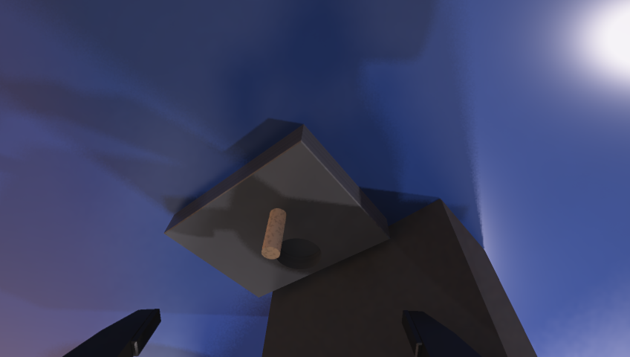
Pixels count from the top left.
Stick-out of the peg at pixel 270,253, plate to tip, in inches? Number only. 1.0
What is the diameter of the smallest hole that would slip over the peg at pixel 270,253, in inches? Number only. 0.3
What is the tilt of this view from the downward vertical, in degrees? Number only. 37
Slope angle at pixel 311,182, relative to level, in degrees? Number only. 0
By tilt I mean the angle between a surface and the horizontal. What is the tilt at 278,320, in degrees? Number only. 90
